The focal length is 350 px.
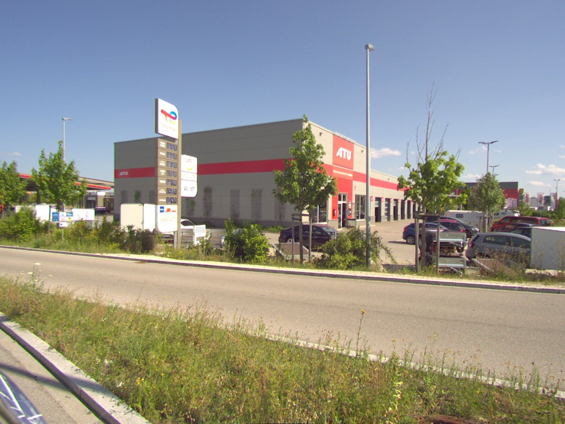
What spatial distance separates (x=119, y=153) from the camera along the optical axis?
4068 centimetres

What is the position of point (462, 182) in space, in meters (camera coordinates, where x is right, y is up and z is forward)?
(5.22, 0.82, 10.16)

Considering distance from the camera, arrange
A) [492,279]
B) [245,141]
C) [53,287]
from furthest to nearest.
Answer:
[245,141]
[492,279]
[53,287]

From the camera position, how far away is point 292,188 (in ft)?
40.4

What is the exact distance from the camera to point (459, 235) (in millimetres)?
13537

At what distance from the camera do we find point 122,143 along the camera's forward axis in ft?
133

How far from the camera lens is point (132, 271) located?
33.5ft

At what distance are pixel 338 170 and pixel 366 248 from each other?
923 inches

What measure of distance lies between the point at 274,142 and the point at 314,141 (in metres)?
17.3

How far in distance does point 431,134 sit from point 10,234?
22.5m

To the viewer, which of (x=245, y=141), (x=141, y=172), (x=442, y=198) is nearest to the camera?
(x=442, y=198)

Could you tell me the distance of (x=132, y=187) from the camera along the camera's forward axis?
39576mm

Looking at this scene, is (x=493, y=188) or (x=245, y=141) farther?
(x=245, y=141)

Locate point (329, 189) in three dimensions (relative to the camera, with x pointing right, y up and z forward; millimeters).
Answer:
(1650, 775, 12343)

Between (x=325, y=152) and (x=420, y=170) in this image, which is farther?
(x=325, y=152)

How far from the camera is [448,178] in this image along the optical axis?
10.2 m

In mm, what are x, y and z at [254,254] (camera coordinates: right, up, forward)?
(-1031, -1499, 12821)

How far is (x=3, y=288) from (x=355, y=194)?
116ft

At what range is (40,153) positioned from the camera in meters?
19.4

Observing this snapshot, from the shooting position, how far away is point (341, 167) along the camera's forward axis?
116 ft

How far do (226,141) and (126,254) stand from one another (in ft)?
64.8

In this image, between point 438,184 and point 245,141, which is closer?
point 438,184

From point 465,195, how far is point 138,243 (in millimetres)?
13966
